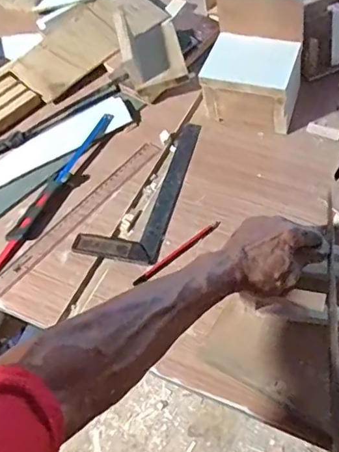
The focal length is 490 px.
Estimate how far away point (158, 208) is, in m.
0.696
